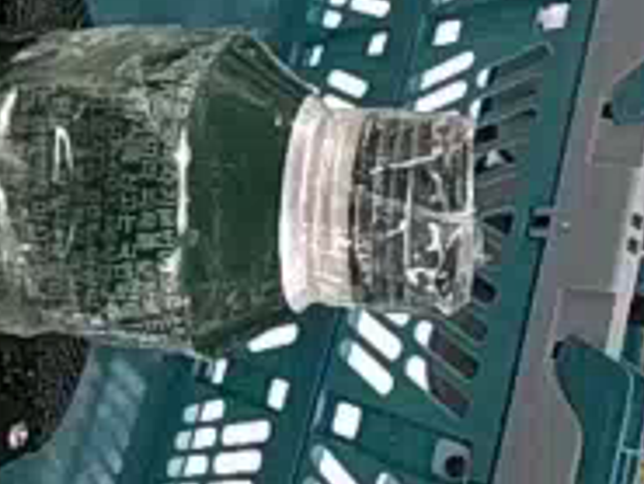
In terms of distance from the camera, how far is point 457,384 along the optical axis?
268 millimetres

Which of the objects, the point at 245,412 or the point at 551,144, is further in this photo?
the point at 245,412

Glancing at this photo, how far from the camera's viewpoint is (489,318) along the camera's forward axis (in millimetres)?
265

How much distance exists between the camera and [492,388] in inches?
10.11

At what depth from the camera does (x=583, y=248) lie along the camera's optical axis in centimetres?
24.3

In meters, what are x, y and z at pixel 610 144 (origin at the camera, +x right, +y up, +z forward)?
(0.097, 0.033, 0.247)

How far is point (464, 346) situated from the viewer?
0.888 feet

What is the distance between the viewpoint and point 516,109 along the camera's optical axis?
0.286 meters

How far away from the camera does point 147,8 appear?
383 mm

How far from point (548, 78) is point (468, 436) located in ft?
0.434

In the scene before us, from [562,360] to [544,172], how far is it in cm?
6.7

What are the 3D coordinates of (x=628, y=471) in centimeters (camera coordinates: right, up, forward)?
(9.0, -6.7, 22.3)

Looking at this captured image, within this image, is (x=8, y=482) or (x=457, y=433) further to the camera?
(x=8, y=482)

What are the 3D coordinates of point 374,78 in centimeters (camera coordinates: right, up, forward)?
(2.5, 7.8, 35.5)

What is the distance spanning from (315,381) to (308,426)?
1.8 cm

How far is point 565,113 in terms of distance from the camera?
26.4cm

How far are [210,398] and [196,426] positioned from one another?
1.5 centimetres

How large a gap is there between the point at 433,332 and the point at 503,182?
62mm

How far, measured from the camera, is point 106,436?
0.385 metres

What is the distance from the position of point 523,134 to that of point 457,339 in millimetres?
80

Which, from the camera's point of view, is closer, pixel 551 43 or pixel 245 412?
pixel 551 43
